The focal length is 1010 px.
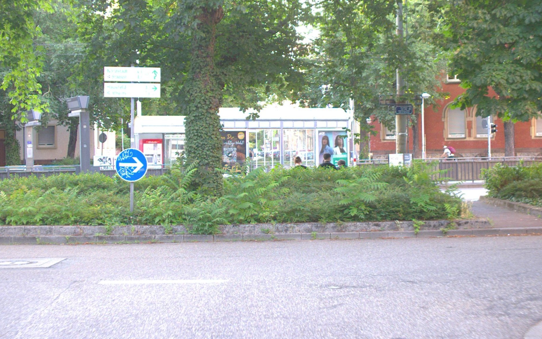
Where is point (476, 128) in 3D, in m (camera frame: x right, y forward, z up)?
(14.60, 71.62, 2.87)

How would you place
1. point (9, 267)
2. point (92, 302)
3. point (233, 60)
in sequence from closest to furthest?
point (92, 302), point (9, 267), point (233, 60)

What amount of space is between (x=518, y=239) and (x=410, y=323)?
8.78m

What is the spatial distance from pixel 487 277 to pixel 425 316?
118 inches

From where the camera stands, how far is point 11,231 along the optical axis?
17847mm

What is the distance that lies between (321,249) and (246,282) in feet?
13.7

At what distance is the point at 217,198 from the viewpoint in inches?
763

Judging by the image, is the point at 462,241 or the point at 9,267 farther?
the point at 462,241

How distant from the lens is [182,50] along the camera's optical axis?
21934 millimetres

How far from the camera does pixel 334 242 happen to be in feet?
54.6

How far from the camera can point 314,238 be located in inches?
688

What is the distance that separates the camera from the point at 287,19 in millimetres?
22322

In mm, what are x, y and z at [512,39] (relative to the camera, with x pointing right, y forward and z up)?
(4770, 19913, 2544)

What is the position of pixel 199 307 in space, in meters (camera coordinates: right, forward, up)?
(-0.68, 9.68, -1.32)

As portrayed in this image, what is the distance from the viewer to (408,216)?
1803cm

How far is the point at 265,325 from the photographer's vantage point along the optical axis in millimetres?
8720

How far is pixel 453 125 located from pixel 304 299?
63800 millimetres

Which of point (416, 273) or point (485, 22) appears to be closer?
point (416, 273)

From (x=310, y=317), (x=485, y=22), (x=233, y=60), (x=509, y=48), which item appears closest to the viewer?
(x=310, y=317)

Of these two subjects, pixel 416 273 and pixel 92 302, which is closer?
pixel 92 302

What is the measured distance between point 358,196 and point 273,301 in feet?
27.7

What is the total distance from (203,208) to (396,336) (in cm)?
1086

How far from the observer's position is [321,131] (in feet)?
117
